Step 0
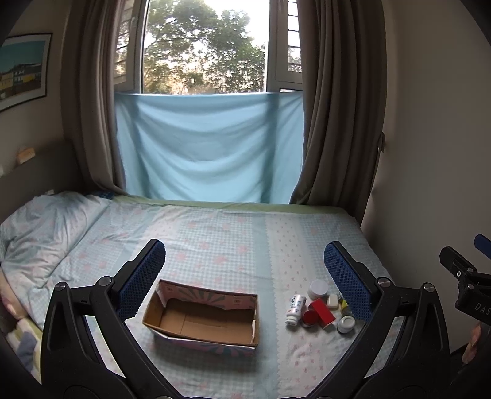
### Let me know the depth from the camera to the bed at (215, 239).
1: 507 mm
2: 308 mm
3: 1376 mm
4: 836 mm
4: 836 mm

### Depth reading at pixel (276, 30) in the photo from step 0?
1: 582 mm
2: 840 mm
2: 840 mm

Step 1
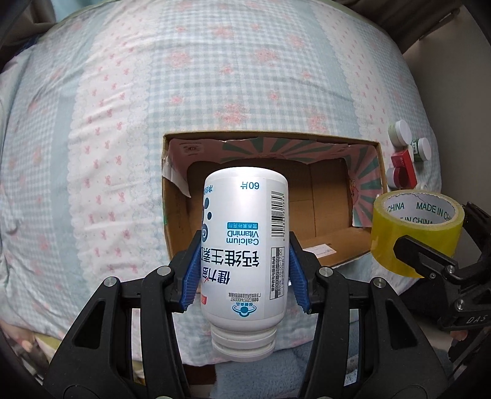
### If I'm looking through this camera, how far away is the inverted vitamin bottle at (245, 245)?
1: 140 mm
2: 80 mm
2: 80 mm

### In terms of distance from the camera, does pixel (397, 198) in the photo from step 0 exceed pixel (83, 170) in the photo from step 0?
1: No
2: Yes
1: No

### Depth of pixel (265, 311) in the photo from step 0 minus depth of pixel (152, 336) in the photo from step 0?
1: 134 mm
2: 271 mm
1: 134 mm

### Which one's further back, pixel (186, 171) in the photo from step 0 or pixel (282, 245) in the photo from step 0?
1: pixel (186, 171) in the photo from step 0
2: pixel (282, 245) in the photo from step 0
1: pixel (186, 171) in the photo from step 0

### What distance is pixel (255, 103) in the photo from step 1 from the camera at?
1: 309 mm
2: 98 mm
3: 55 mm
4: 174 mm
1: 309 mm

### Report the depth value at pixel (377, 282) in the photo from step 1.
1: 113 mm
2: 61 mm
2: 61 mm

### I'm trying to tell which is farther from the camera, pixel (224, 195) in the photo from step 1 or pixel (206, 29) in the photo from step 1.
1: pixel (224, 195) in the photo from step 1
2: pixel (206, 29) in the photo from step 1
2: pixel (206, 29) in the photo from step 1

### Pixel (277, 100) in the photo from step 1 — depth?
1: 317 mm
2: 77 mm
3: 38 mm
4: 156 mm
1: 317 mm

